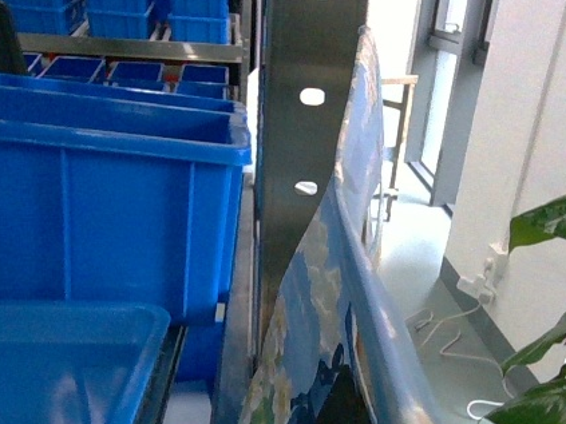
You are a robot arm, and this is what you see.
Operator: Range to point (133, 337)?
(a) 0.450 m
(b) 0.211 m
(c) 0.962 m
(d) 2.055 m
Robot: (a)
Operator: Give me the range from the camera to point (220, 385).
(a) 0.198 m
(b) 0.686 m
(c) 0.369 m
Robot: (c)
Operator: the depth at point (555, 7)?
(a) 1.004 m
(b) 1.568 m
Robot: (b)
